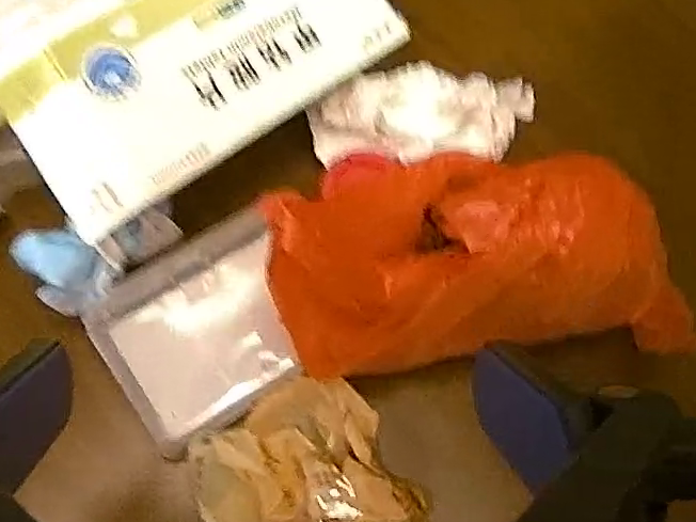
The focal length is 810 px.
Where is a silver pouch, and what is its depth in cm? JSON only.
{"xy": [193, 334], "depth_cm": 26.8}
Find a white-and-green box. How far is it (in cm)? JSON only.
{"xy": [193, 57], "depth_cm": 27.5}
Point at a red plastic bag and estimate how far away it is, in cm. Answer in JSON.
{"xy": [460, 270], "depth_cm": 25.5}
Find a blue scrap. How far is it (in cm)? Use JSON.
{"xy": [60, 259], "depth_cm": 25.4}
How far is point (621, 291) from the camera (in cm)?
26.3
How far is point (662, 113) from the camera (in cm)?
34.1
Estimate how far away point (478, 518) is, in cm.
25.8
